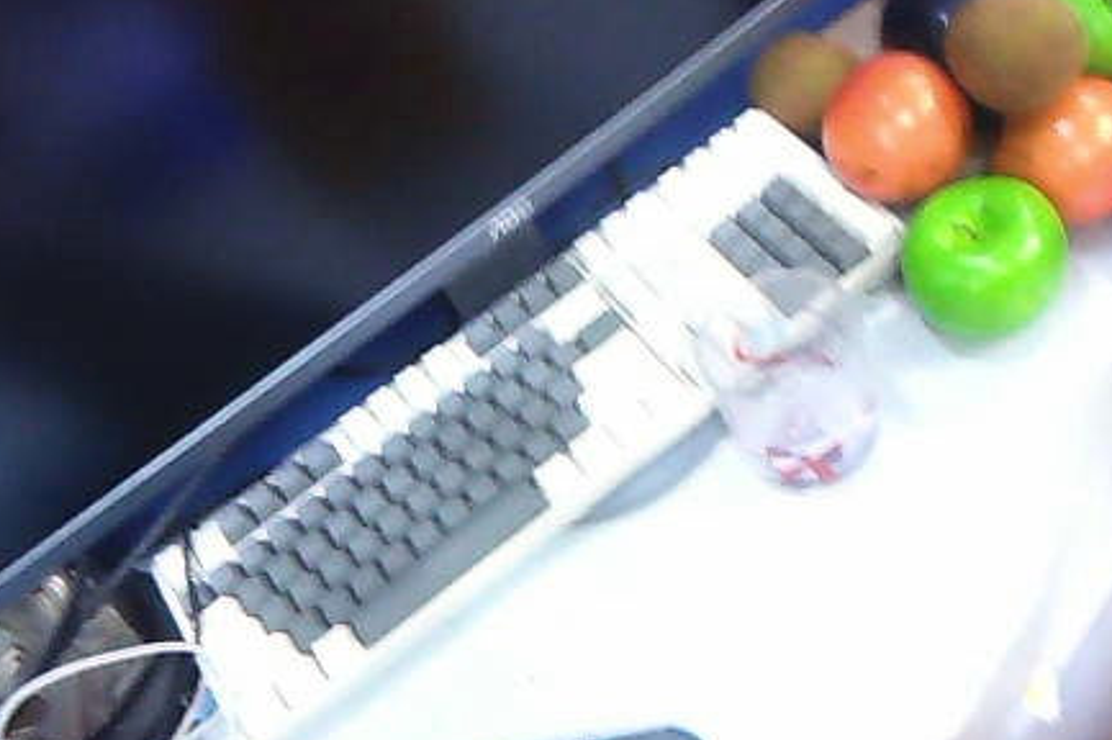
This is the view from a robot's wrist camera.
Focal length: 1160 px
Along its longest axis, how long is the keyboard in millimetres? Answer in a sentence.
The longest visible dimension of the keyboard is 430 mm.
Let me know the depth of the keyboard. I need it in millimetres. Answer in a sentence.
Along the camera's viewing axis, the keyboard is 618 mm out.
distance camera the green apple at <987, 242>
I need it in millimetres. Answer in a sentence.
The distance between the lens and the green apple at <987, 242> is 573 mm.
